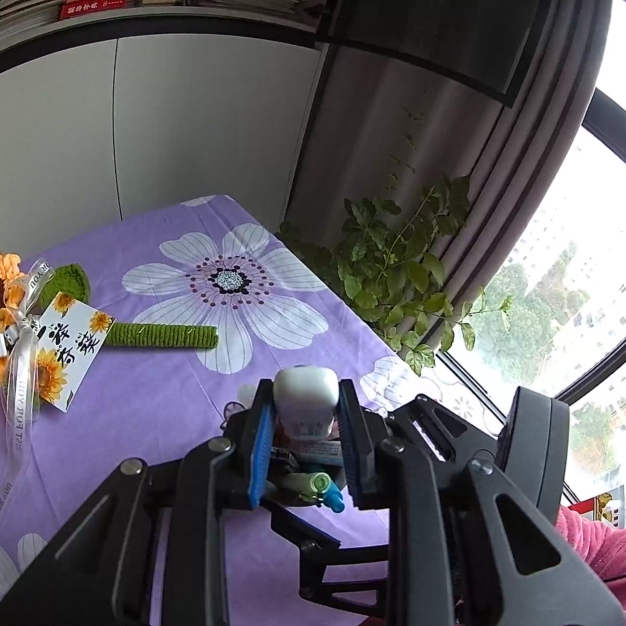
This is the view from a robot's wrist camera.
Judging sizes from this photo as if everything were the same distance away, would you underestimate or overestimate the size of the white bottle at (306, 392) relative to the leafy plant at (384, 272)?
overestimate
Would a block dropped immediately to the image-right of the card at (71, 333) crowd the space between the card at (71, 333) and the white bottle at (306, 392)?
yes
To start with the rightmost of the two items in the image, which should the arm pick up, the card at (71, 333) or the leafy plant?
the leafy plant
